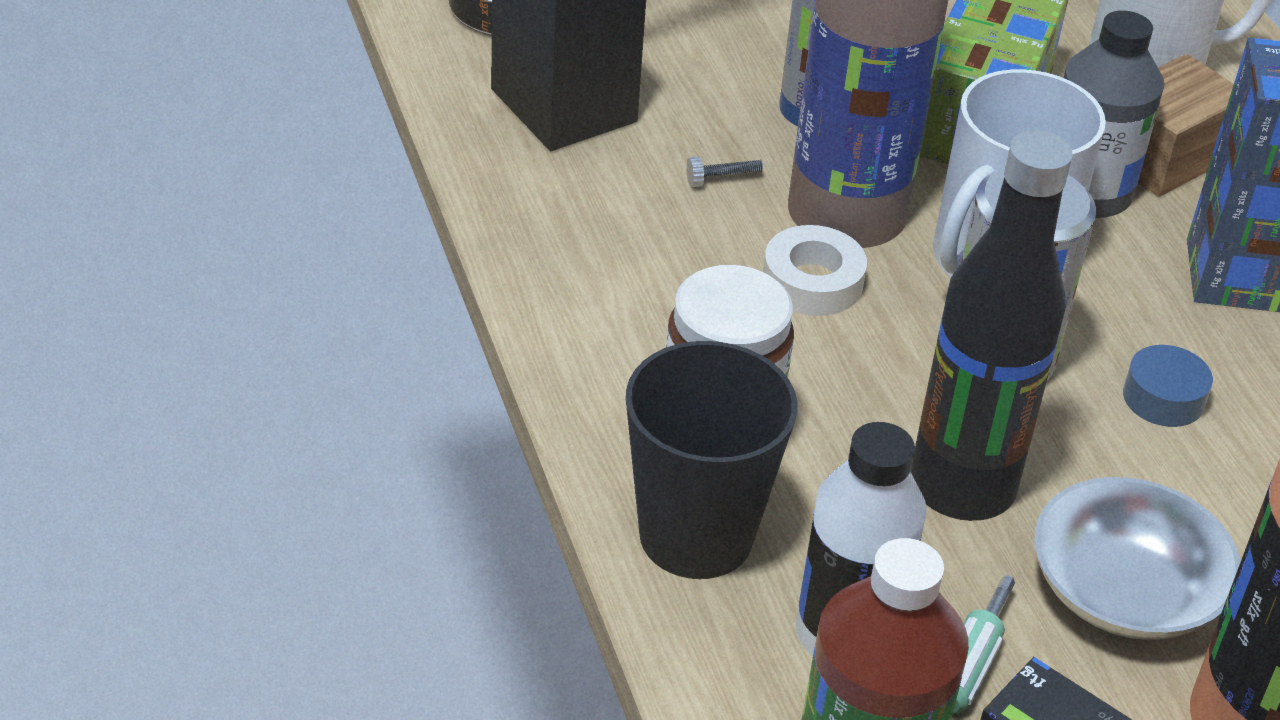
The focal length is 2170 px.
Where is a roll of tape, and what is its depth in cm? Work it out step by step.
Location: (823, 254)
Opposite edges: (764, 263), (864, 277)
Span in pixels = √((864 − 764)² + (277 − 263)²) = 101 px
Physical span ≈ 6.0 cm
Distance from the camera = focal length × physical span / span in pixels = 2170 × 6.0 / 101 = 128.9 cm
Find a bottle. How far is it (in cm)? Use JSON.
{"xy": [1122, 104], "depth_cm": 131.4}
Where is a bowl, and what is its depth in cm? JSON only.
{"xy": [1135, 557], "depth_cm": 115.9}
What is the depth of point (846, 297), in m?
1.288
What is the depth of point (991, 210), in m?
1.180
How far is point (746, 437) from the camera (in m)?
1.141
